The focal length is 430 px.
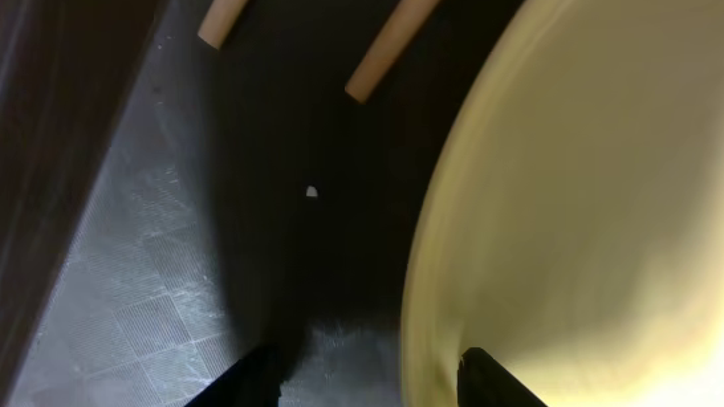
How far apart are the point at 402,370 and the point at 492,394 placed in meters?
0.023

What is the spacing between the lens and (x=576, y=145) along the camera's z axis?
0.082 metres

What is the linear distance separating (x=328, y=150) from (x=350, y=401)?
0.192ft

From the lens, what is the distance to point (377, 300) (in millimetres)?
93

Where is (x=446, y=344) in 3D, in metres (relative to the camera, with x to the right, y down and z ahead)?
(0.018, 0.029, 0.089)

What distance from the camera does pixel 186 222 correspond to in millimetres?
85

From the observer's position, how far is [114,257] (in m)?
0.085

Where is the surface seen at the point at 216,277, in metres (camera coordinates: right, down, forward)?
(-0.030, 0.015, 0.088)

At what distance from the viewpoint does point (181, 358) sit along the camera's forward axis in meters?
0.092

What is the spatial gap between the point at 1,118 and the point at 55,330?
0.043 meters

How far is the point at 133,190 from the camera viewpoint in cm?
8.2

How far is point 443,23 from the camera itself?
7.9cm

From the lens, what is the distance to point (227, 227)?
86 millimetres

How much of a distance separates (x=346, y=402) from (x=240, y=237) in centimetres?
4.6

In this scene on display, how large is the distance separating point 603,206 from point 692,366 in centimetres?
4.8

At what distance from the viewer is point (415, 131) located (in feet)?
0.276

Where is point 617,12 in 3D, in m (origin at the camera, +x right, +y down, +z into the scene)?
(0.045, -0.034, 0.076)
